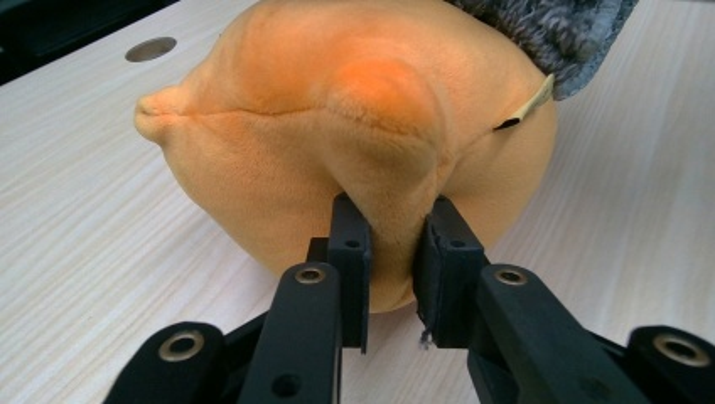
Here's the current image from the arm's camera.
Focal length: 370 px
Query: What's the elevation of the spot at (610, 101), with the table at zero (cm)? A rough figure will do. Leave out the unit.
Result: 0
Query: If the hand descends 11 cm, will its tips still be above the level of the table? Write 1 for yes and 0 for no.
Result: 0
